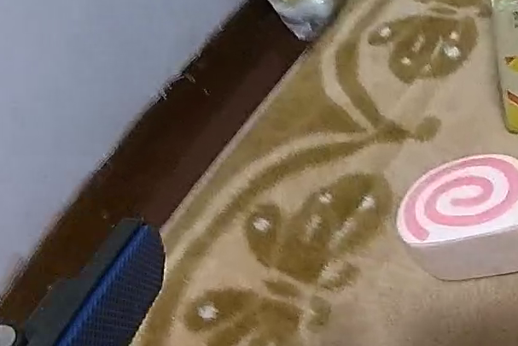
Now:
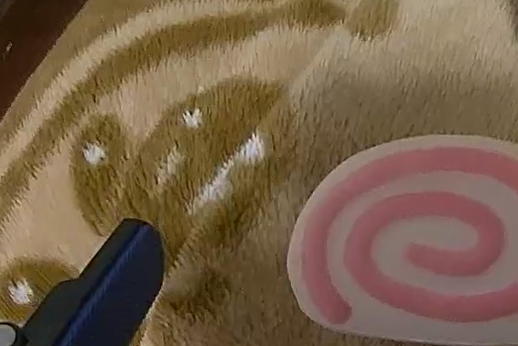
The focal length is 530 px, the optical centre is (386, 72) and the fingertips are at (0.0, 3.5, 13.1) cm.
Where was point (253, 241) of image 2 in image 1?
[371, 247]
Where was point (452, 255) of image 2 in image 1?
[473, 197]
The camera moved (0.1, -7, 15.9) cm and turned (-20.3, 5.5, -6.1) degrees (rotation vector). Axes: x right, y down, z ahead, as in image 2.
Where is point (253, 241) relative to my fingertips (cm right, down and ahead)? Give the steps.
Same point in image 1: (371, 247)
Lens distortion: large, but it mostly cancels out here
Corrected for the turn = (371, 247) rotated by (20.3, -5.5, 6.1) degrees = (313, 49)
Disparity in y = 49 − 241 = -192 px
Pixels from centre = 49 − 72 = -23 px
Depth = (focal length × move down − pixels from centre × move ahead) ÷ disparity = (530 × (-7) − (-23) × 15.9) ÷ (-192) = (-3710 − (-365.7)) ÷ (-192) = -3344.3 ÷ (-192) = 17.4 cm
Right of the camera ≈ -4.6 cm
Down from the camera ≈ 5.9 cm
From the fingertips = (right, down, depth) − fingertips = (-4.6, 5.9, 17.4) − (0.0, 3.5, 13.1) = (-4.6, 2.4, 4.3) cm
If I closed now, would that point be between the fingertips? no
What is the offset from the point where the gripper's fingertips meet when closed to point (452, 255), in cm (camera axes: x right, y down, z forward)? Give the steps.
Same point in image 1: (473, 197)
Lens distortion: small
Corrected for the turn = (473, 197) rotated by (20.3, -5.5, 6.1) degrees = (416, 12)
Disparity in y = 12 − 255 = -243 px
Pixels from centre = 12 − 72 = -60 px
Depth = (focal length × move down − pixels from centre × move ahead) ÷ disparity = (530 × (-7) − (-60) × 15.9) ÷ (-243) = (-3710 − (-954)) ÷ (-243) = -2756 ÷ (-243) = 11.3 cm
Right of the camera ≈ 1.5 cm
Down from the camera ≈ 4.1 cm
From the fingertips = (right, down, depth) − fingertips = (1.5, 4.1, 11.3) − (0.0, 3.5, 13.1) = (1.5, 0.6, -1.8) cm
If I closed now, would that point be between the fingertips? yes
